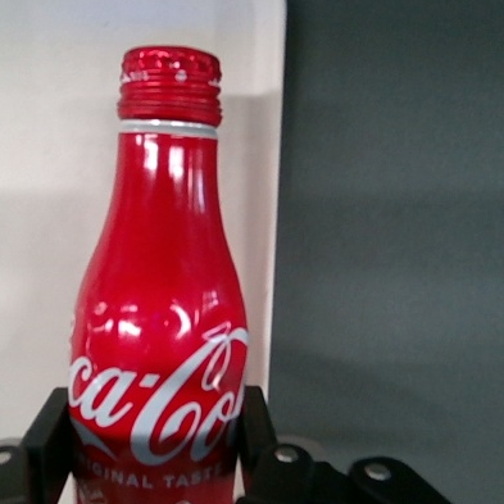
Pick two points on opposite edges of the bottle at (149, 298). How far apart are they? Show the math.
Actual size: about 4.1 cm
Endpoints: (78, 295), (242, 303)
Size in the image = sqrt((242 - 78)^2 + (303 - 295)^2) = 164 px
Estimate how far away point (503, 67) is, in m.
0.180
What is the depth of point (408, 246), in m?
0.193
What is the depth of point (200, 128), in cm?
11.7
